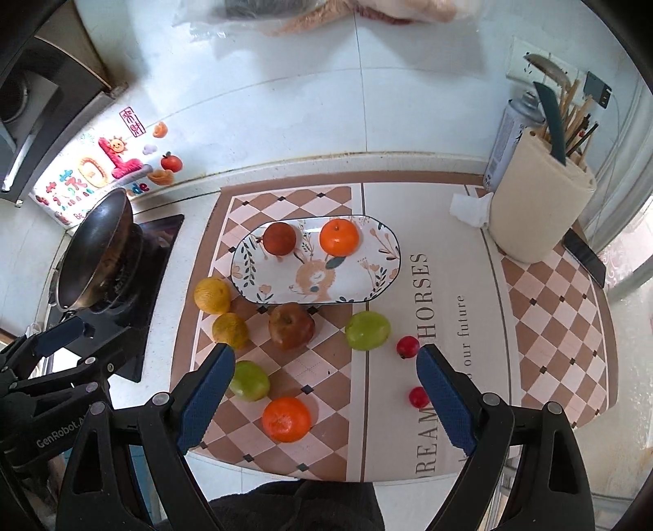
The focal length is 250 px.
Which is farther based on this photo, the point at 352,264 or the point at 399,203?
the point at 399,203

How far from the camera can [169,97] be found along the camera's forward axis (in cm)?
32.2

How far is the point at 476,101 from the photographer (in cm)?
31.9

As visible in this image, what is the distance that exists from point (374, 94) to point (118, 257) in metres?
0.562

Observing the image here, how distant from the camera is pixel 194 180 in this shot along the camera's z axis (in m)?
0.537

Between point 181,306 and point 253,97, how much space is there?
0.414 meters

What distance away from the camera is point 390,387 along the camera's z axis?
32.2 centimetres

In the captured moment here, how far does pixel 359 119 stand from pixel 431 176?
0.649 feet

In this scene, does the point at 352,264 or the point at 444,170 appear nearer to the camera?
the point at 352,264

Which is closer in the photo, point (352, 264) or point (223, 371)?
point (223, 371)

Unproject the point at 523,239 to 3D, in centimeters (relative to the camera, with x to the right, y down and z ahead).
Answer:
(33.5, -6.4, 32.5)

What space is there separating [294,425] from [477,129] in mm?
603

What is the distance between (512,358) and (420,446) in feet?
0.642

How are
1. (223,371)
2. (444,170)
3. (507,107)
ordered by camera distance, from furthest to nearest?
(444,170) > (507,107) > (223,371)

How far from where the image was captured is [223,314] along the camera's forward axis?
358mm

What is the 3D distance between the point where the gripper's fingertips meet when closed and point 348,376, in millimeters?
236

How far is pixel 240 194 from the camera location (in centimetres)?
53.9

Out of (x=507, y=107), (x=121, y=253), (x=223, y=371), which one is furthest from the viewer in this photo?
(x=121, y=253)

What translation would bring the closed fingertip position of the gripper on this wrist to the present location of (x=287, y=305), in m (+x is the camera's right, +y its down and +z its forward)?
(-0.052, 0.002, 0.214)

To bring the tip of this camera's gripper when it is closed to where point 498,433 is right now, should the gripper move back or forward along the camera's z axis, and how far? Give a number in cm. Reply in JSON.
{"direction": "back", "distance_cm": 7.8}

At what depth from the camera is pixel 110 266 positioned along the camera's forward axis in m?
0.347

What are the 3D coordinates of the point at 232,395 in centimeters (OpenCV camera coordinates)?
(-14.5, 18.4, 34.6)

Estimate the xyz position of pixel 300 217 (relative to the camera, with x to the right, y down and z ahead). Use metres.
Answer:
(-0.047, -0.115, 0.477)

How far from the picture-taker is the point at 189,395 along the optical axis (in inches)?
2.80

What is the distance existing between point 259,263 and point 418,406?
0.342 m

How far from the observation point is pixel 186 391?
0.073 meters

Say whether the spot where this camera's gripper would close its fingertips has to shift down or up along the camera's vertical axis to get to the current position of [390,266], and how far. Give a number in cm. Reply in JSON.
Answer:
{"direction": "up", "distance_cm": 5.4}
